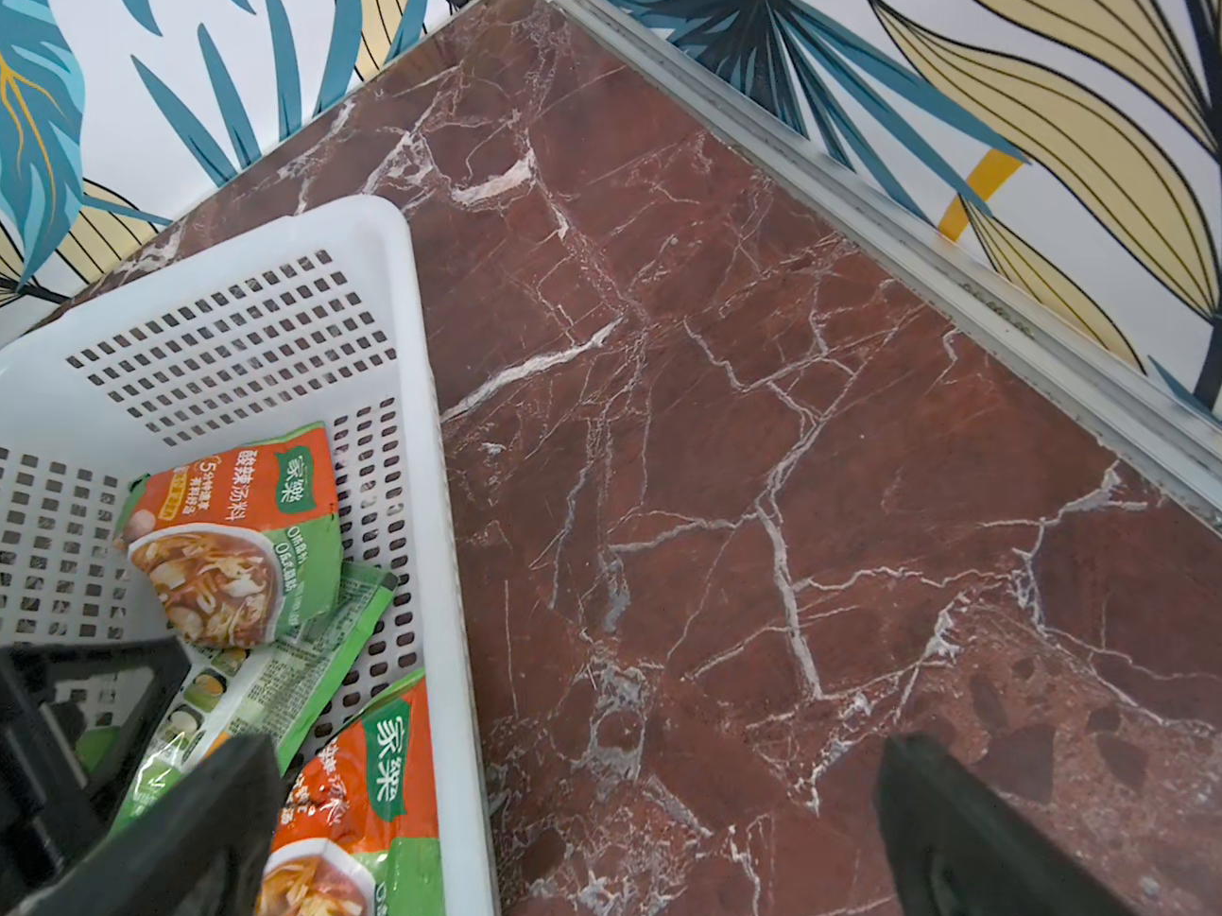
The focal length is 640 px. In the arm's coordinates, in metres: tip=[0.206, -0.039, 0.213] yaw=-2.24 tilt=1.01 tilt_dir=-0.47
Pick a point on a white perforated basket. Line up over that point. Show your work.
White perforated basket: pixel (270, 337)
Where the gripper would land: (718, 786)
Offset right in the image ≈ -0.223 m
Offset up in the image ≈ 0.205 m
Image right, in the arm's axes = (cos(yaw), sin(yaw)) = (cos(-2.24), sin(-2.24)) = (-0.620, -0.784)
Image up, in the arm's axes = (-sin(yaw), cos(yaw)) = (0.784, -0.620)
Move = offset right × image right + offset up × image up = -0.223 × (-0.620, -0.784) + 0.205 × (0.784, -0.620) = (0.299, 0.048) m
Target = tip + move = (0.206, -0.039) + (0.299, 0.048) = (0.505, 0.009) m
Distance to move = √(0.299² + 0.048²) = 0.303 m
Lined up to begin with (within 0.02 m)? 0.303 ≥ 0.02, so no
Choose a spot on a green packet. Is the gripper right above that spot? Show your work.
Green packet: pixel (251, 691)
Where the gripper would land: (718, 786)
Offset right in the image ≈ -0.226 m
Offset up in the image ≈ 0.036 m
Image right, in the arm's axes = (cos(yaw), sin(yaw)) = (cos(-2.24), sin(-2.24)) = (-0.620, -0.784)
Image up, in the arm's axes = (-sin(yaw), cos(yaw)) = (0.784, -0.620)
Move = offset right × image right + offset up × image up = -0.226 × (-0.620, -0.784) + 0.036 × (0.784, -0.620) = (0.168, 0.155) m
Target = tip + move = (0.206, -0.039) + (0.168, 0.155) = (0.374, 0.116) m
Distance to move = √(0.168² + 0.155²) = 0.229 m
Lined up (within 0.02 m)? 0.229 ≥ 0.02, so no
